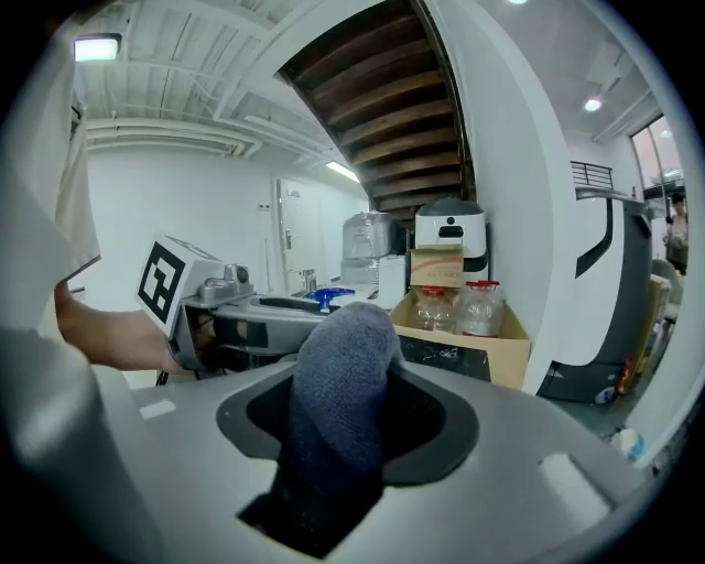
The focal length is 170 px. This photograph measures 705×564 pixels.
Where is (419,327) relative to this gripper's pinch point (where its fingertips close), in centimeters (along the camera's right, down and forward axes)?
(38.2, 22.6, 75.8)

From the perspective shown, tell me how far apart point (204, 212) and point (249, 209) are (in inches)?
25.34

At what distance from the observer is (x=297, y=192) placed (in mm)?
2736

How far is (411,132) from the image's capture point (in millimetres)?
1332

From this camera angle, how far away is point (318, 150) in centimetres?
223.3

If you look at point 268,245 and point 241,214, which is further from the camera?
point 268,245

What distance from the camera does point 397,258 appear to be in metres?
1.011

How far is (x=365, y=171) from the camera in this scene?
6.419ft

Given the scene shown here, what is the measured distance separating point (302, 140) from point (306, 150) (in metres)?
0.188

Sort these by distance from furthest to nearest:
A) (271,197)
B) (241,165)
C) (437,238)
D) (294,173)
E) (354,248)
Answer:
1. (294,173)
2. (271,197)
3. (241,165)
4. (354,248)
5. (437,238)

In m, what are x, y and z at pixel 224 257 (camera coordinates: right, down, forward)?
(-1.706, -0.272, 1.906)

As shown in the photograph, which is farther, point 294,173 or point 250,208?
point 294,173

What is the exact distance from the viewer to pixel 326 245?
3381 mm

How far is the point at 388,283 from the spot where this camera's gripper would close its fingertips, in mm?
978

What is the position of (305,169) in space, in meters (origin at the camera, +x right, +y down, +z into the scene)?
(-0.875, -2.074, 2.794)

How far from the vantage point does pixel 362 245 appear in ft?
5.063

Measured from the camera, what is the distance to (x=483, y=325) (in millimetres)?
696

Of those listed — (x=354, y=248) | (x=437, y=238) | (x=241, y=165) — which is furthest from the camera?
(x=241, y=165)

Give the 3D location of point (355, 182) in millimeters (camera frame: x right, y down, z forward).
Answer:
(98, -2473, 3971)

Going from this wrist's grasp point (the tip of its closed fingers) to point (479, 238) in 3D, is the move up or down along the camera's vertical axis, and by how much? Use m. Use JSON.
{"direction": "up", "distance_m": 0.318}

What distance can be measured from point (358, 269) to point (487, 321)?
116.6cm

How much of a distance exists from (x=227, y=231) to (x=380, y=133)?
222.1cm

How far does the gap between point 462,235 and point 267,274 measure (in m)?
2.517

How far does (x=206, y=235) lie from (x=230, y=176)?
2.945 feet

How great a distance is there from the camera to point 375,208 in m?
2.394

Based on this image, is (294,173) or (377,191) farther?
(294,173)

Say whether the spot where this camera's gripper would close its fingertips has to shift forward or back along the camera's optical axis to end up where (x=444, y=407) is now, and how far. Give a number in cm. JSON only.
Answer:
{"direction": "back", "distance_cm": 5.1}
